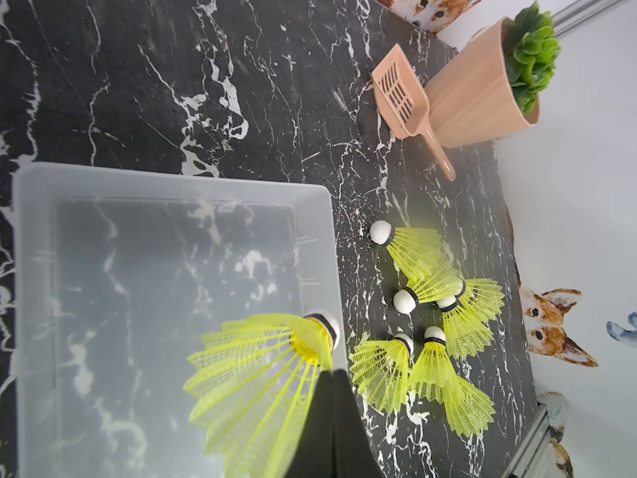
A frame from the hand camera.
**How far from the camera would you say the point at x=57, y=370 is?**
16.2 cm

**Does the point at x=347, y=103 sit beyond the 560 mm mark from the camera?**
No

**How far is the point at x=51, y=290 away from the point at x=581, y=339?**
78.6 cm

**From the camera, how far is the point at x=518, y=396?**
50.1 cm

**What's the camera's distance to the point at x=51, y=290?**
16.4 cm

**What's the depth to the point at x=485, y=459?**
41.2 cm

